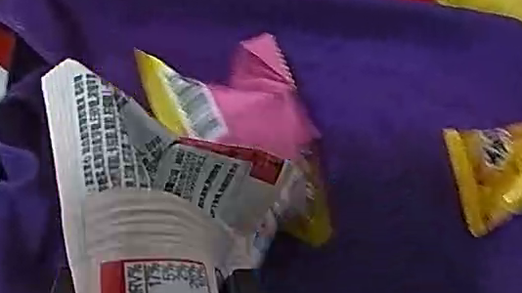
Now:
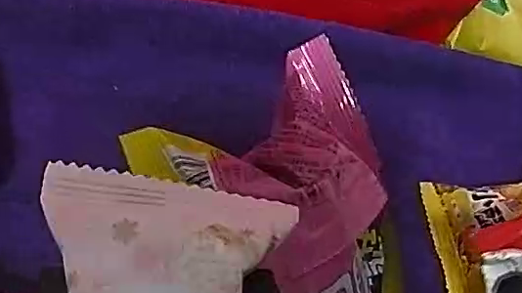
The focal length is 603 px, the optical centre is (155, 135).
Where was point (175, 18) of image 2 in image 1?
out of view
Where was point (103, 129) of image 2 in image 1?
hidden
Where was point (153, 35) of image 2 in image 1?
[194, 6]
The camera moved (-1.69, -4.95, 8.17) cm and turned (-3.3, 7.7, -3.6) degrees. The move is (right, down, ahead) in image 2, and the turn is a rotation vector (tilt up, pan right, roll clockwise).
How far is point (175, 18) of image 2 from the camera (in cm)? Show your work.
In image 1: out of view, so can't triangulate
Depth ≈ 24.0 cm
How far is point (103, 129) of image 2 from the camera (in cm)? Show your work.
In image 1: hidden, so can't triangulate
Depth ≈ 23.6 cm
